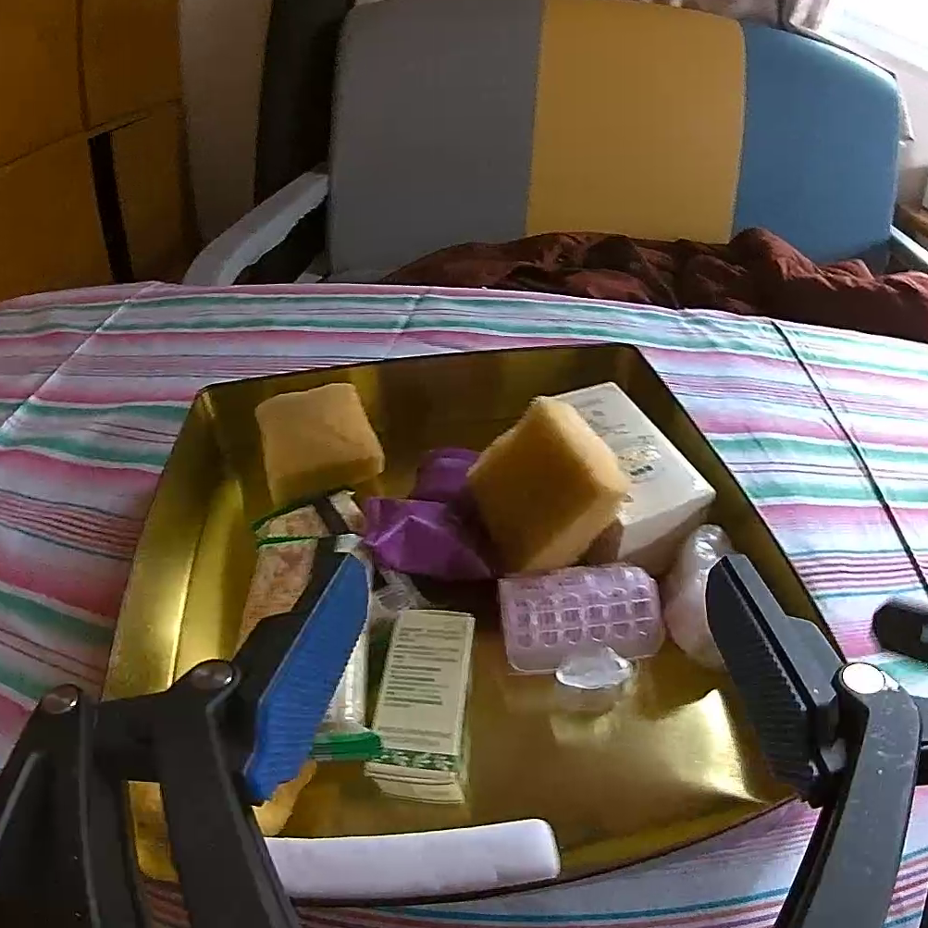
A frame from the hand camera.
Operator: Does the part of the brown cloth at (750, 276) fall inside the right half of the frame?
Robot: yes
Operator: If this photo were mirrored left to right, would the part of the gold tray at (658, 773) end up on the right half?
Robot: no
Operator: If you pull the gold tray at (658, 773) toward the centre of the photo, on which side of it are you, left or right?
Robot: left
